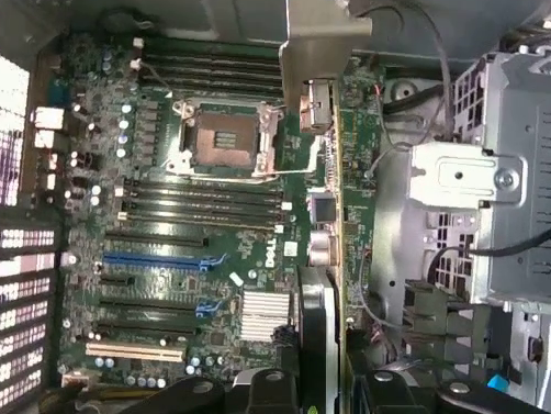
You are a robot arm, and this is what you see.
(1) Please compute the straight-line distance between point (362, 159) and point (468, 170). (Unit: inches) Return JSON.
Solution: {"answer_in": 4.1}
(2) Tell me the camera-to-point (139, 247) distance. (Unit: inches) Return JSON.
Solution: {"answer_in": 15.7}
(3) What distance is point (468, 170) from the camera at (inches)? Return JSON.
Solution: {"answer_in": 12.5}
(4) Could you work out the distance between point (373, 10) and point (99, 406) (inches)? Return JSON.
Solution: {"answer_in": 14.9}
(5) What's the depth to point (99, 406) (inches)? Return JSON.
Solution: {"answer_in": 13.9}
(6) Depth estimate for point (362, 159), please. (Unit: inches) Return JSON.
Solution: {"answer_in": 15.7}
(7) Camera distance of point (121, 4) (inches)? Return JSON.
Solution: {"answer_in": 14.3}
